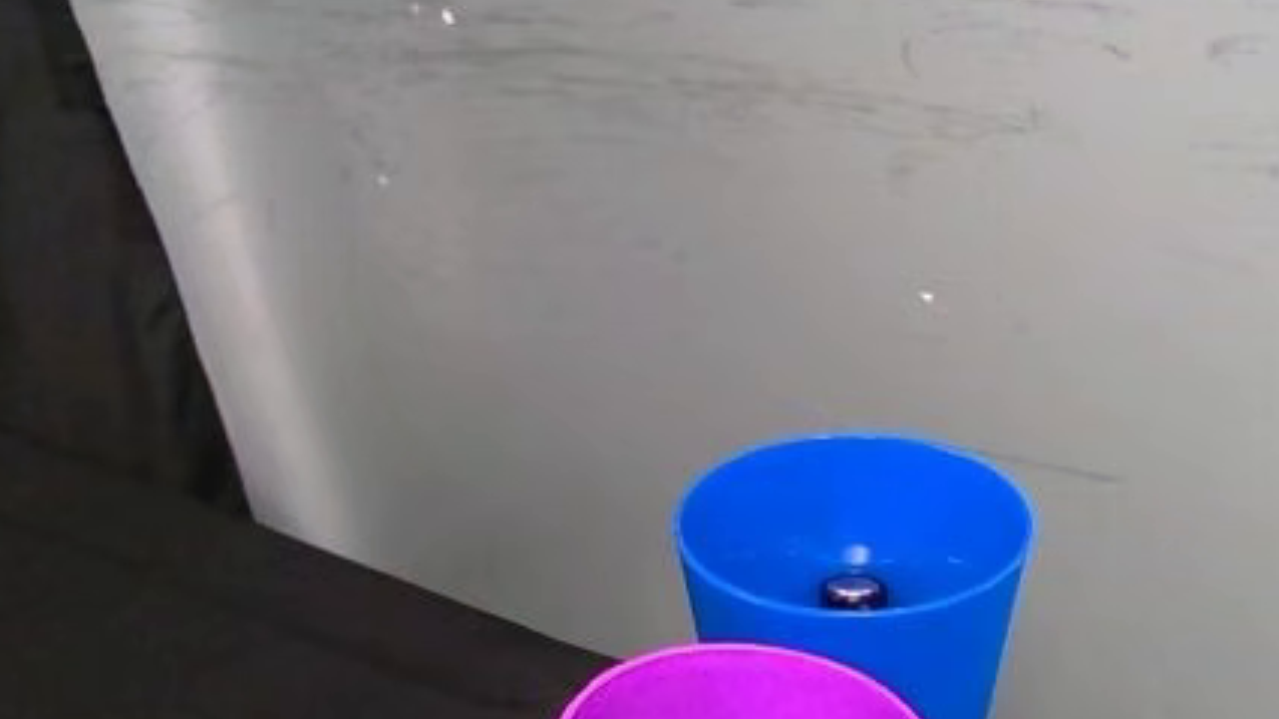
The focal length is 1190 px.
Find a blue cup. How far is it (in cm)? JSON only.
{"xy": [802, 527], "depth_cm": 24.6}
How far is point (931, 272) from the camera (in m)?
0.65
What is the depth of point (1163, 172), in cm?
55.9
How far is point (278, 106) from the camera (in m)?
0.88
